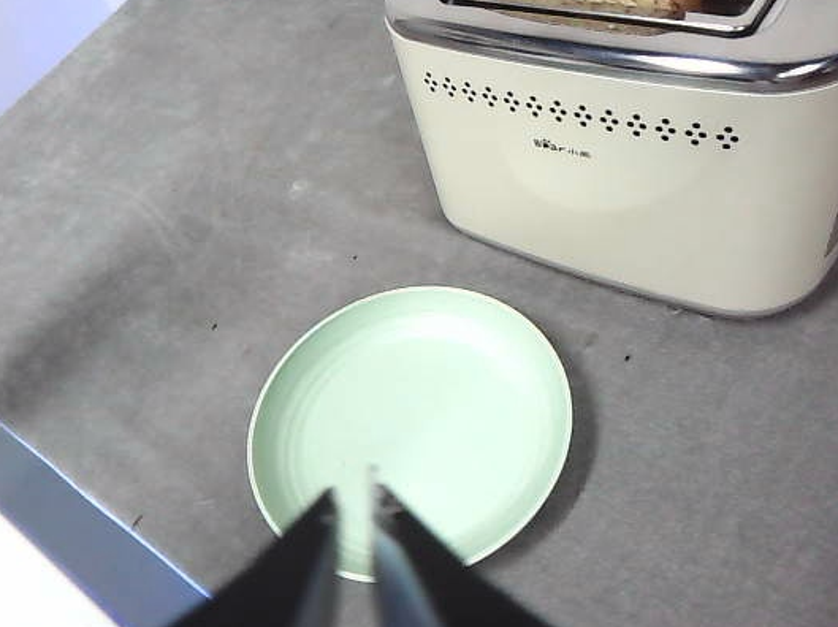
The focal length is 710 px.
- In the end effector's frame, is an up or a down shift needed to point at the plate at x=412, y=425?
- It's down.
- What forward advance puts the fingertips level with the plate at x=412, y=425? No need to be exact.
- I'd say 0.28 m.
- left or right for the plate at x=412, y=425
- Should be right.
